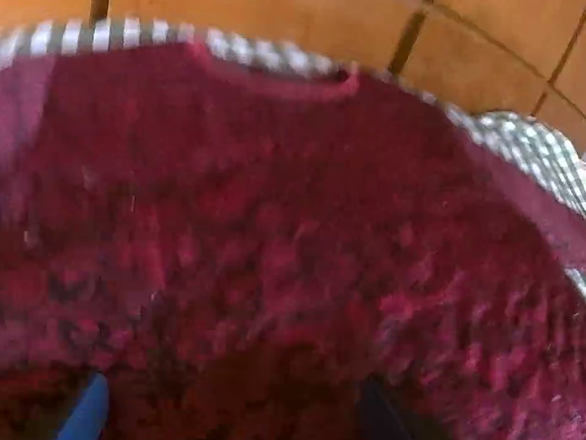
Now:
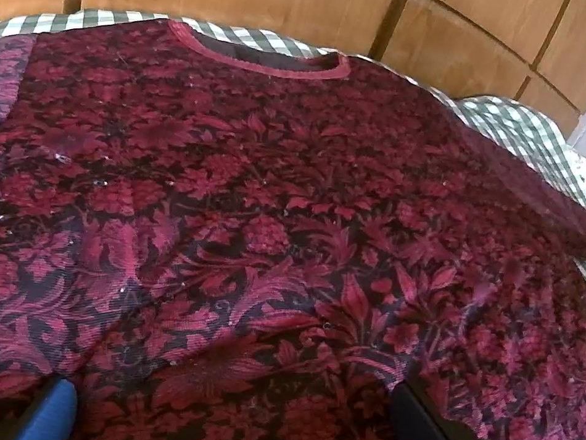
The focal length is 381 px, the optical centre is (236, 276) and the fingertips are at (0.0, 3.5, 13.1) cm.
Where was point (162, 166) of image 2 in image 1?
[183, 188]
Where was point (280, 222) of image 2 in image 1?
[292, 241]
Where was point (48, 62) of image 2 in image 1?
[71, 86]
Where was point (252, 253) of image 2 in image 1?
[268, 269]
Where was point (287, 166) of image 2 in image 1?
[297, 187]
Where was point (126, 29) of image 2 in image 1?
[146, 52]
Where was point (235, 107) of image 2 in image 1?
[249, 130]
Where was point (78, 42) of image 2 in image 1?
[100, 66]
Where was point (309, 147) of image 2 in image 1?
[318, 168]
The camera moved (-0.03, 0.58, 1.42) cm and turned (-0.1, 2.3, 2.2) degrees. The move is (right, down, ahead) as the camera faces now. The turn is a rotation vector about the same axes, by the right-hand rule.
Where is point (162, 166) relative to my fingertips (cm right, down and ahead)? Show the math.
Same point in image 1: (183, 188)
Lens distortion: too large to triangulate
Depth: about 15.5 cm
Right of the camera: about -3.2 cm
Down from the camera: about -4.7 cm
From the fingertips = (right, down, depth) - fingertips = (-3.2, -4.7, 15.5) - (0.0, 3.5, 13.1) = (-3.2, -8.2, 2.4) cm
Would closing now pinch that exact spot? no
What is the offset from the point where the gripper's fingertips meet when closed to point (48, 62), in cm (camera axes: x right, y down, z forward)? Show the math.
Same point in image 1: (71, 86)
Lens distortion: too large to triangulate
Depth: about 18.6 cm
Right of the camera: about -11.6 cm
Down from the camera: about -13.1 cm
From the fingertips = (right, down, depth) - fingertips = (-11.6, -13.1, 18.6) - (0.0, 3.5, 13.1) = (-11.6, -16.6, 5.5) cm
Would closing now pinch that exact spot? no
